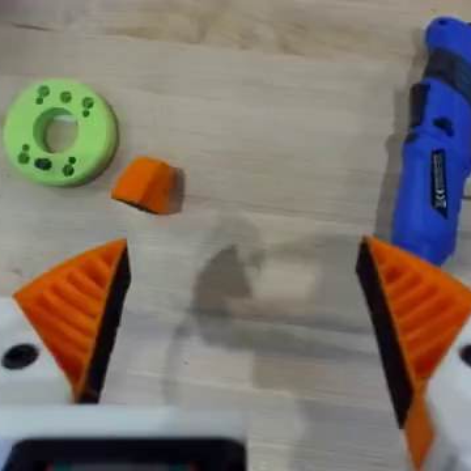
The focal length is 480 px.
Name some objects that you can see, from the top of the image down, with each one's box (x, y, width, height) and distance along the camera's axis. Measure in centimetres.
- green plastic ring: [3, 80, 115, 106]; 39.0 cm
- small orange plastic piece: [111, 156, 64, 59]; 32.8 cm

